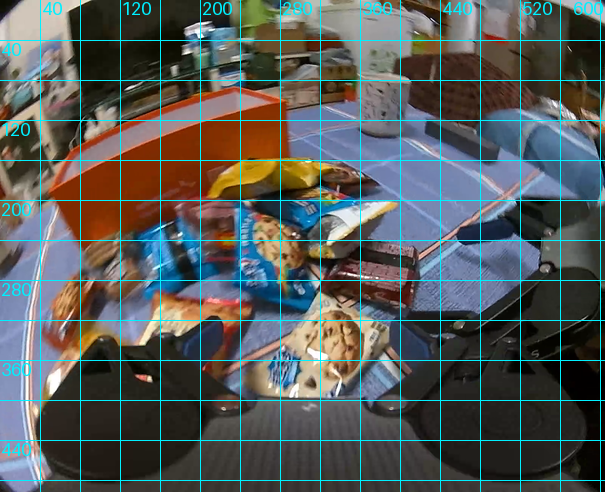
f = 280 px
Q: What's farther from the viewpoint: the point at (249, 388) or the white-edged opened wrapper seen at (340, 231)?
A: white-edged opened wrapper seen at (340, 231)
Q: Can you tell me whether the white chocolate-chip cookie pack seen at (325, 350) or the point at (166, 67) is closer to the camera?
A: white chocolate-chip cookie pack seen at (325, 350)
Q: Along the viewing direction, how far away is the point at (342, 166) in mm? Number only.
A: 338
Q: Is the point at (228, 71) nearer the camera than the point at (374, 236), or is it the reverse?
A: point at (374, 236)
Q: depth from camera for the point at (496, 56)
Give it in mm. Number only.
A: 2497
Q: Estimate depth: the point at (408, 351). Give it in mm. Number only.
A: 111
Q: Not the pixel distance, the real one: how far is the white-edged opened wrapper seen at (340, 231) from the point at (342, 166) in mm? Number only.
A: 169
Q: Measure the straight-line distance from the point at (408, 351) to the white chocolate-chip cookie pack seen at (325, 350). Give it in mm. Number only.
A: 67
